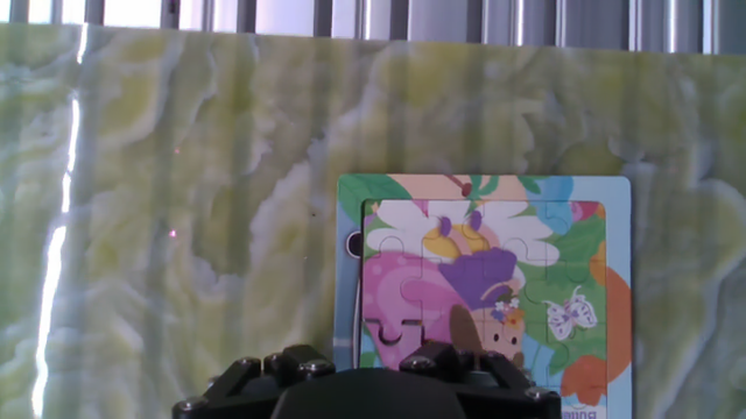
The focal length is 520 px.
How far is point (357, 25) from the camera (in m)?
0.28
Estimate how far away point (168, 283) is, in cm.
26.8
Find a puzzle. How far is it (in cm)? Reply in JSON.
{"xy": [491, 255], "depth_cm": 26.2}
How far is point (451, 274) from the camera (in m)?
0.26
